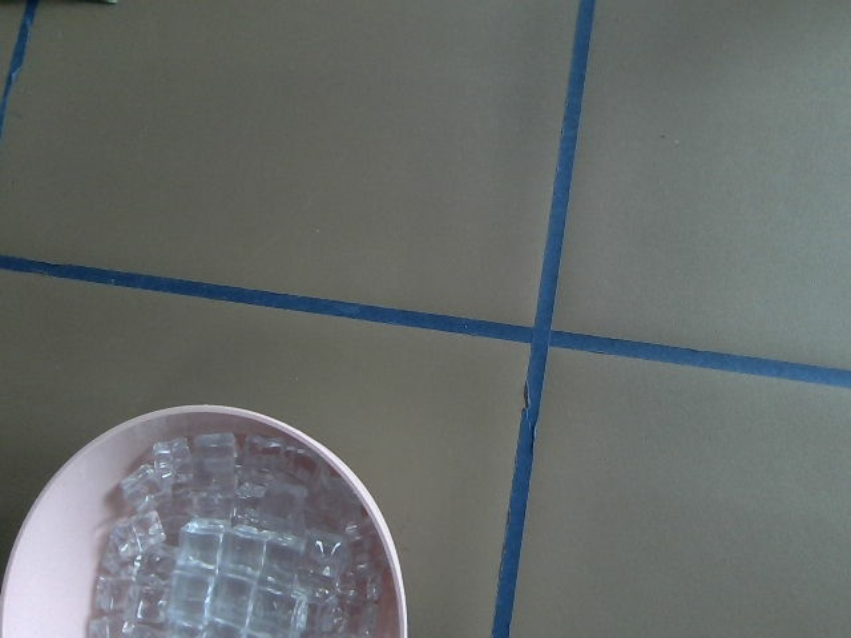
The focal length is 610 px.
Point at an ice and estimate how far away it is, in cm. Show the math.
Position in the image: (243, 544)
Edges: (239, 572), (246, 526)
Size in the image = √((246 - 239)² + (572 - 526)²) = 47 px
Actual size ≈ 2.4 cm
Depth = focal length · actual size / size in the image = 610 · 2.4 / 47 = 31.1 cm
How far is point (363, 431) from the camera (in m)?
0.39
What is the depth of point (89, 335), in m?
0.42
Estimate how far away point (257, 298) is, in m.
0.41
